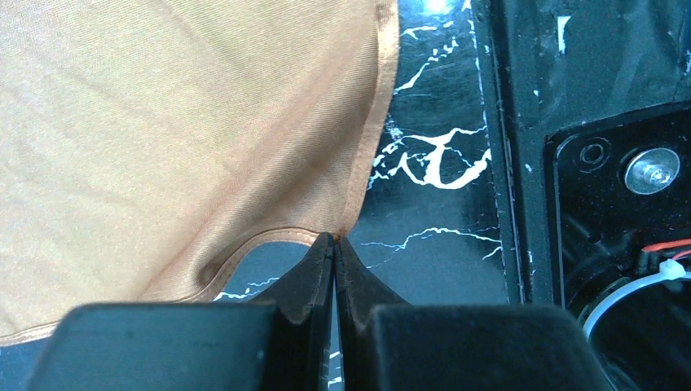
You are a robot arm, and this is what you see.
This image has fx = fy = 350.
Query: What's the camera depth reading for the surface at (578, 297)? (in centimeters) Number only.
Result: 16.6
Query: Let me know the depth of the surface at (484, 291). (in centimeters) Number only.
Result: 17.5
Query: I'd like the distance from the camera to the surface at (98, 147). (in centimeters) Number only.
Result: 15.4
